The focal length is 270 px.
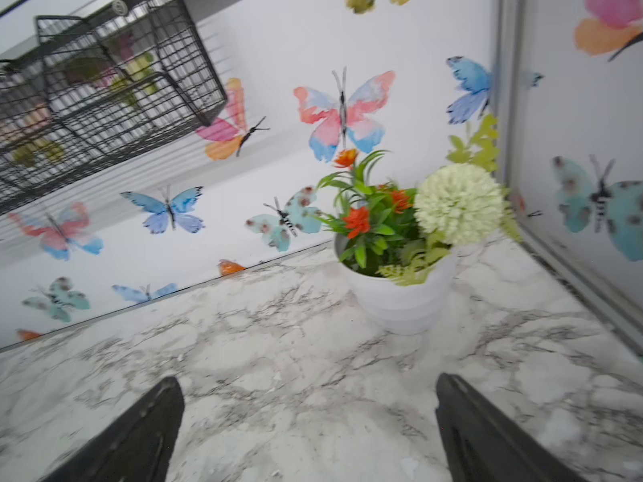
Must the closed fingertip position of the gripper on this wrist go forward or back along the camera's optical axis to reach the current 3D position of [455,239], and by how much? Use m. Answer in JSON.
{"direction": "forward", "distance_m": 0.122}

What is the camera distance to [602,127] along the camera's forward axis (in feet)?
1.017

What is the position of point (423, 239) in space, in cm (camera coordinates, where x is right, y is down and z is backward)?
(9.4, -0.2, -26.0)

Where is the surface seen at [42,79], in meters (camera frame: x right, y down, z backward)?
(-0.377, -0.203, -0.337)

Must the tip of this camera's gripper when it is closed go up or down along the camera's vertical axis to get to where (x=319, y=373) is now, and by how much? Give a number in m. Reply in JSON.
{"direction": "down", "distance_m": 0.097}

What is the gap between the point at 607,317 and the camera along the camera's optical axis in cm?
28.6

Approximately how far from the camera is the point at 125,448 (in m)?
0.067

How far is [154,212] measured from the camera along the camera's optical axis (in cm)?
45.7

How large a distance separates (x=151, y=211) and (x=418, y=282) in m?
0.446

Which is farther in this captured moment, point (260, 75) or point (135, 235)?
point (135, 235)

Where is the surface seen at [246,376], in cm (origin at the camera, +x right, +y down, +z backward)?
(-9.7, 16.4, -34.4)

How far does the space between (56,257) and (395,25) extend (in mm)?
679

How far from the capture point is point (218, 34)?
0.341 meters

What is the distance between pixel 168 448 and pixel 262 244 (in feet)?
1.422

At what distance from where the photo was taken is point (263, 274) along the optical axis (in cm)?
50.3

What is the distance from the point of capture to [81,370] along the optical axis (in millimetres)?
445

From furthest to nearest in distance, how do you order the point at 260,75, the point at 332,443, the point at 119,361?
the point at 119,361
the point at 260,75
the point at 332,443

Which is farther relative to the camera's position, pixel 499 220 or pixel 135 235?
pixel 135 235

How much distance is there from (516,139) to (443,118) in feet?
0.359

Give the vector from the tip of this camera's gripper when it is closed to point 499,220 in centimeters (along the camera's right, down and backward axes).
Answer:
(14.0, -6.5, -11.9)

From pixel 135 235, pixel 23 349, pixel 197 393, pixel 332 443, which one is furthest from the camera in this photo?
pixel 23 349

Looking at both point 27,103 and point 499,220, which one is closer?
point 499,220

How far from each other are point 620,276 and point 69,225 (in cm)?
78.7

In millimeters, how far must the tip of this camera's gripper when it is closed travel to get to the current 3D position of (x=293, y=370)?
259

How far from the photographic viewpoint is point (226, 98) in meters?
0.378

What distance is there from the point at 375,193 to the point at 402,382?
186 millimetres

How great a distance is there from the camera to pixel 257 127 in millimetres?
408
